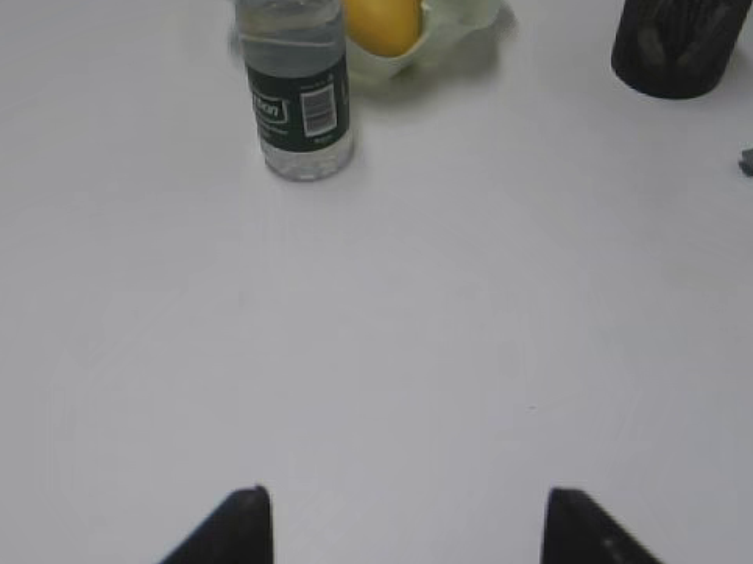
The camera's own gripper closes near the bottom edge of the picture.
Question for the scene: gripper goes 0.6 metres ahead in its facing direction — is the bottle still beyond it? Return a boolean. False
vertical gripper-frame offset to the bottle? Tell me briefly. About 0.08 metres up.
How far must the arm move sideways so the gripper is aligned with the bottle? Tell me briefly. My estimate is 0.06 metres left.
